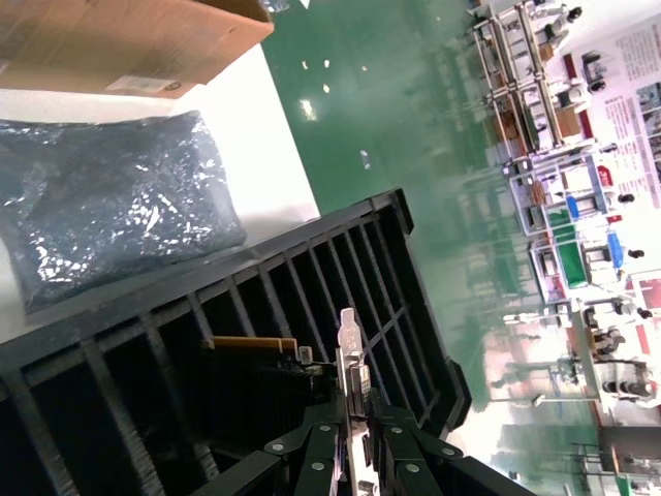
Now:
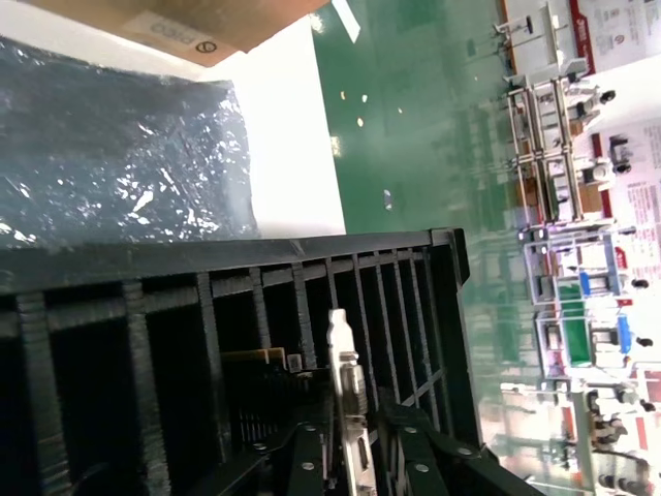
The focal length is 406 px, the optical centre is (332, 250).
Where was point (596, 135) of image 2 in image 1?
[568, 56]
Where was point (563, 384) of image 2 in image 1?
[564, 307]
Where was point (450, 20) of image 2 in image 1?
out of view
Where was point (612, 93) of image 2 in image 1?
[579, 10]
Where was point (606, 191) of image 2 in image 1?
[584, 112]
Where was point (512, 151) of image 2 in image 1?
[486, 86]
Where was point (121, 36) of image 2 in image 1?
[106, 94]
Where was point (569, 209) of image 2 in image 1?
[549, 136]
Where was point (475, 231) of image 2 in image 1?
[460, 174]
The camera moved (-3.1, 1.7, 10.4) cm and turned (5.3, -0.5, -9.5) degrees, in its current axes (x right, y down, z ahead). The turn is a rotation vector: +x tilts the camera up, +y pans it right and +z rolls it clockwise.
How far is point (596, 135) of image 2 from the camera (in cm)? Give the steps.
Match in image 1: (568, 56)
Lens distortion: small
Corrected for the turn = (568, 56) rotated by (-5.3, 0.5, 9.5) degrees = (590, 139)
Disparity in x = 590 − 596 = -6 px, too small to triangulate
Depth by eye ≈ 577.6 cm
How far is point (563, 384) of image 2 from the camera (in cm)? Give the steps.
Match in image 1: (564, 307)
Lens distortion: small
Corrected for the turn = (564, 307) rotated by (-5.3, 0.5, 9.5) degrees = (558, 385)
Disparity in x = 558 − 563 = -5 px, too small to triangulate
Depth by eye ≈ 581.7 cm
